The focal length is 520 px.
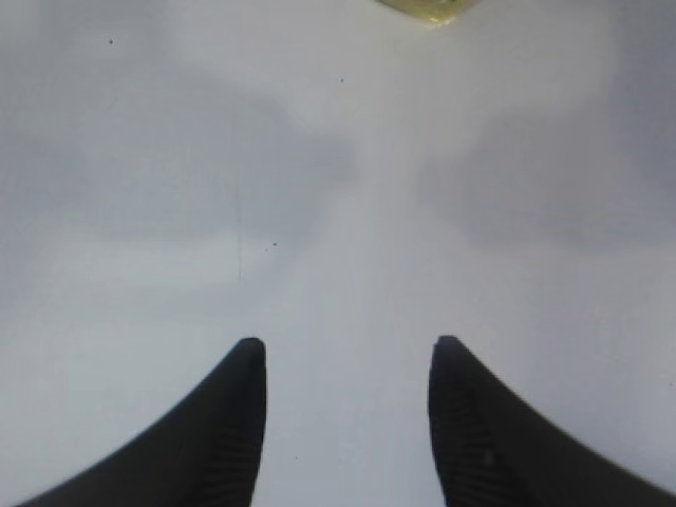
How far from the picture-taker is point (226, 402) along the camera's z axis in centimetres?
8.8

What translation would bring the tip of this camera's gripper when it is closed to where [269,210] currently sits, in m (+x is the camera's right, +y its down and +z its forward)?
(-0.034, -0.044, 0.123)

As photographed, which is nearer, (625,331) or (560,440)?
(560,440)

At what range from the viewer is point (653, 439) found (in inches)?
10.19

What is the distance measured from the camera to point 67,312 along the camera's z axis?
0.801 feet

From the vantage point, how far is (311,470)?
254 millimetres

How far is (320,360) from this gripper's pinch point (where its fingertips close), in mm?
132

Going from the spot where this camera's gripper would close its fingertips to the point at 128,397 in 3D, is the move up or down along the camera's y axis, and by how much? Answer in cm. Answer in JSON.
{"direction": "down", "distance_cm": 4.4}

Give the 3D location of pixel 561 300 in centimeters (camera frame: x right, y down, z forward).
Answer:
(10.7, 3.1, 25.1)

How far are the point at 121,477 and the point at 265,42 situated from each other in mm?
207

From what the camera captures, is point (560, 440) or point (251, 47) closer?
point (560, 440)

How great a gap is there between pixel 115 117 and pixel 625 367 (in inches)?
10.56

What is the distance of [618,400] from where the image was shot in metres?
0.256

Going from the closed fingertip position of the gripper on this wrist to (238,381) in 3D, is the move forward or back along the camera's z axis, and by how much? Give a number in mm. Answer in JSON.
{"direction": "back", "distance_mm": 25}

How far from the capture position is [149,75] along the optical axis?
0.236 meters

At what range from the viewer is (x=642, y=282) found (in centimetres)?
25.1

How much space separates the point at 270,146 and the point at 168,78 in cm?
5.5

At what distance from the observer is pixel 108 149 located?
0.782ft

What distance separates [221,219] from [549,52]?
0.557 ft

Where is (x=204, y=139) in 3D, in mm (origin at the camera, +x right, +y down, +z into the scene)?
(-61, -45, 239)

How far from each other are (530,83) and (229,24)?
0.459 ft

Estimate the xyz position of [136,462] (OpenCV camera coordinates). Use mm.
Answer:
(-27, 31, 72)

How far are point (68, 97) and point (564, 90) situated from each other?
22.6cm

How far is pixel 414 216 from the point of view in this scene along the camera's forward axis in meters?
0.245

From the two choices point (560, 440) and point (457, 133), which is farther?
point (457, 133)
